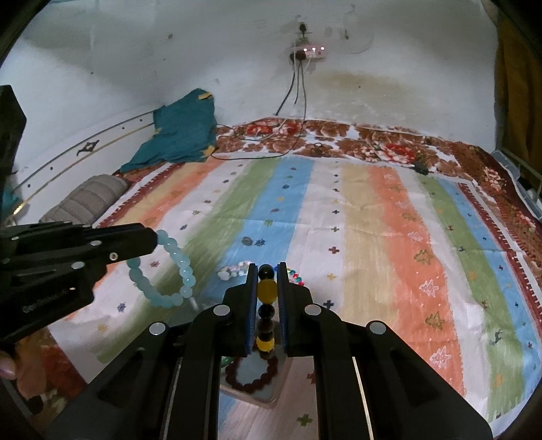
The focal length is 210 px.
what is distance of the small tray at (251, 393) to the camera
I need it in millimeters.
Roughly 184 millimeters.
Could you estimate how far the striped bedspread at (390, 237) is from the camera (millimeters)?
Roughly 381 millimeters.
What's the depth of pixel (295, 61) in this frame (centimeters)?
Roughly 72.9 centimeters.
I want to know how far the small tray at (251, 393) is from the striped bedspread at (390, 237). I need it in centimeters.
Roughly 37.5 centimeters.
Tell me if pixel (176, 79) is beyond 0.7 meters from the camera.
Yep.
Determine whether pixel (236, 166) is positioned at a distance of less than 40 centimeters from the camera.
Nope.
